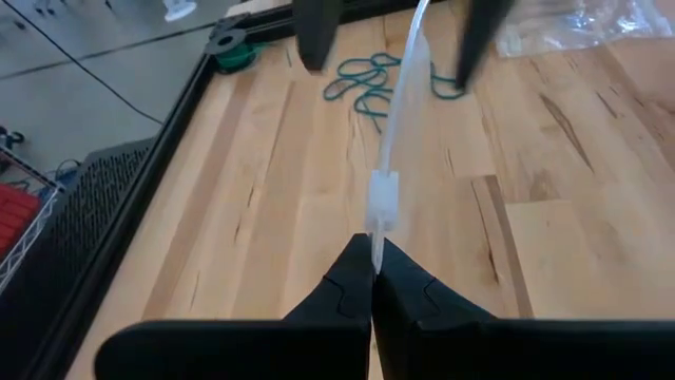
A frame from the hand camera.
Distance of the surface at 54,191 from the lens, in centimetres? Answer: 102.4
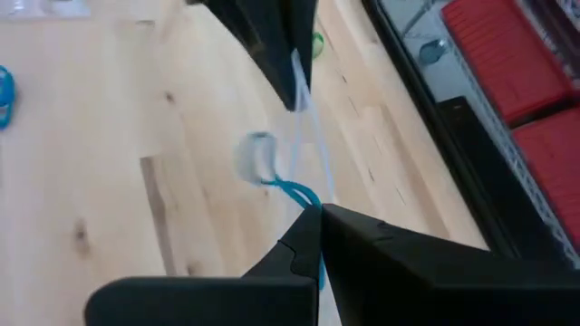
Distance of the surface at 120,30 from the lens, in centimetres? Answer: 29.7
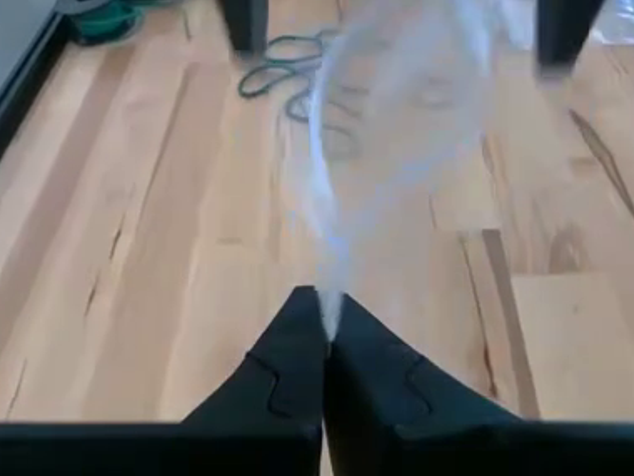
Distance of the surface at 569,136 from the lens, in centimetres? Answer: 34.2
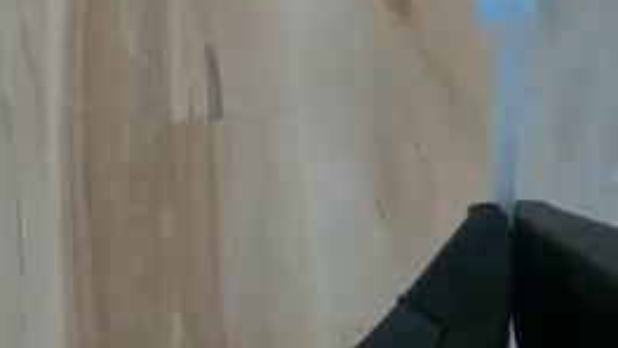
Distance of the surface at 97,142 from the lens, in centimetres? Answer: 28.0
